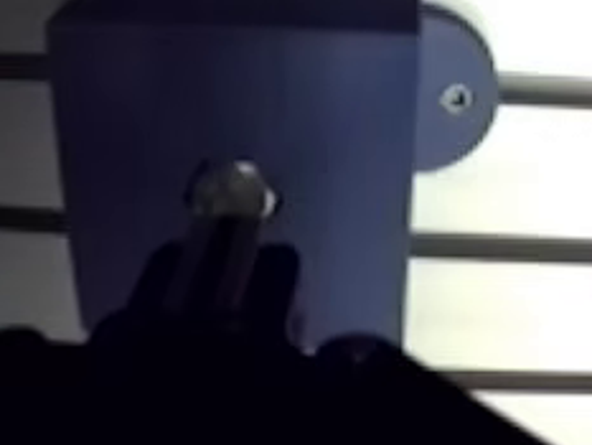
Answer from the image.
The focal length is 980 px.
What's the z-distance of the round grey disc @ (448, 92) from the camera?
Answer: Around 24.8cm.
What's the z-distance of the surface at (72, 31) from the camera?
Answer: Around 18.7cm.
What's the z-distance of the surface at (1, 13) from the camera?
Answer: Around 26.1cm.
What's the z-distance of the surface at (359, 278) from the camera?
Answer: Around 20.7cm.
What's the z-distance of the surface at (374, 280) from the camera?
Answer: Around 20.7cm.
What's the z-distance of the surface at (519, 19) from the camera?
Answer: Around 24.6cm.
